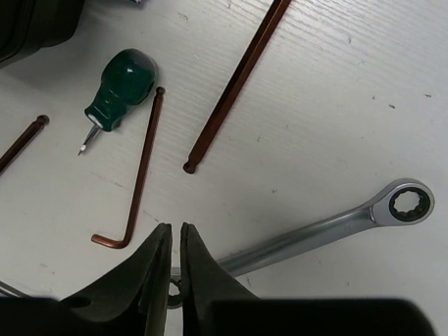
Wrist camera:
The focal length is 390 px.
What horizontal direction in the frame should the hex key at pixel (38, 124) be shifted so that it lines up with the gripper?
=> Right.
Is the direct distance between the green screwdriver at pixel (127, 78) and the gripper's fingertips over 0.2 m? (yes/no)
=> No.
Straight-line from the fingertips, is the larger wrench at pixel (378, 213) further than 0.33 m away? (yes/no)
=> No.
With the hex key at pixel (38, 124) as the reference, is the larger wrench at pixel (378, 213) down or up on screen?
=> Down.
Is 0.2 m forward too far, in the sense that the gripper's fingertips would go past the hex key at pixel (38, 124)? (yes/no)
=> Yes.
